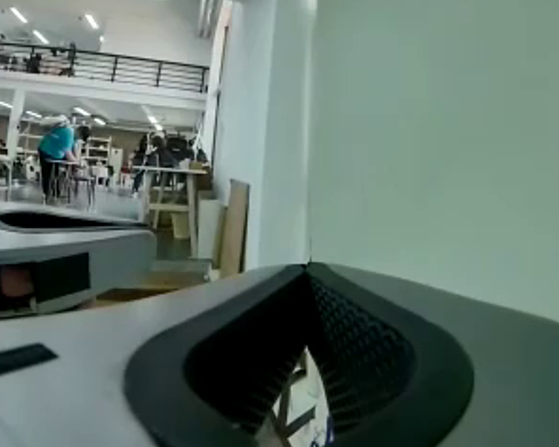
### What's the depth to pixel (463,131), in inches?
19.5

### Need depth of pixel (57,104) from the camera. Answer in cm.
584.0

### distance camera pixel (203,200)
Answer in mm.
2468

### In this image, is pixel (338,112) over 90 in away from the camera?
nope

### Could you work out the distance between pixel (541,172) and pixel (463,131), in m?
0.188

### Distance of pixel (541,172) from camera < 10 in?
nope

